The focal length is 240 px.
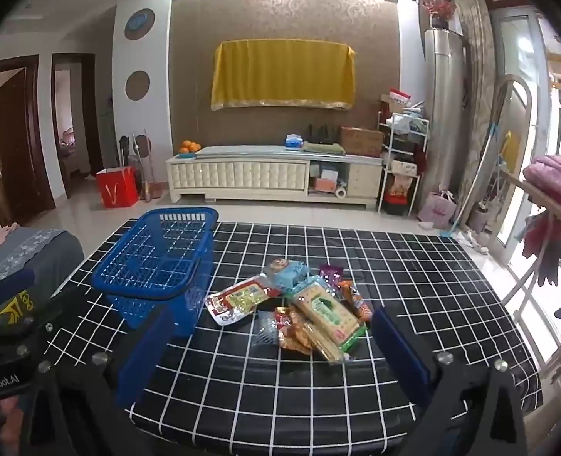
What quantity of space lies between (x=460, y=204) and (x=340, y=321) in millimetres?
1954

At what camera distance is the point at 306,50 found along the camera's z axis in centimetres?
151.3

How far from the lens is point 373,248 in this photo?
2.005 feet

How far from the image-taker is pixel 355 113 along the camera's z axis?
181.9 centimetres

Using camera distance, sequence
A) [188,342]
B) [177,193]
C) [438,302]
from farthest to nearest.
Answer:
[177,193] > [438,302] > [188,342]

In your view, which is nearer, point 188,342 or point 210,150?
point 188,342

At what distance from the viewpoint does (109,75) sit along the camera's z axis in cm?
214.9

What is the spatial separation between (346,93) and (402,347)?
204.8 centimetres

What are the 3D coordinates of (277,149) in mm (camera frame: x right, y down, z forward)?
(-23, -623, 1810)

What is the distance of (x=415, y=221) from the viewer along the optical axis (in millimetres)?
1741

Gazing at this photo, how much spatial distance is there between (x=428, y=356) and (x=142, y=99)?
2.52 m

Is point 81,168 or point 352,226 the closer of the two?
point 352,226

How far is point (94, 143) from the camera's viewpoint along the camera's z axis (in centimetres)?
264.4

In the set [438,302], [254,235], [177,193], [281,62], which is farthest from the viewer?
[177,193]

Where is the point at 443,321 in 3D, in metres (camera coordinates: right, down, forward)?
(0.342, 0.188, 0.376)

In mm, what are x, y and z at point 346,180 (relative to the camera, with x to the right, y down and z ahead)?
(528, -383, 1810)

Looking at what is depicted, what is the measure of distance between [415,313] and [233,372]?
14.32 inches

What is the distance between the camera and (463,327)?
1.157ft

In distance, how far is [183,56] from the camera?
1587mm

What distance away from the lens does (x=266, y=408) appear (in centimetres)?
25.3

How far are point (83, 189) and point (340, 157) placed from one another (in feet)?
10.91

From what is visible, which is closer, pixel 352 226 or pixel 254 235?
pixel 254 235

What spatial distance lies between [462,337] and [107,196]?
252.2 cm
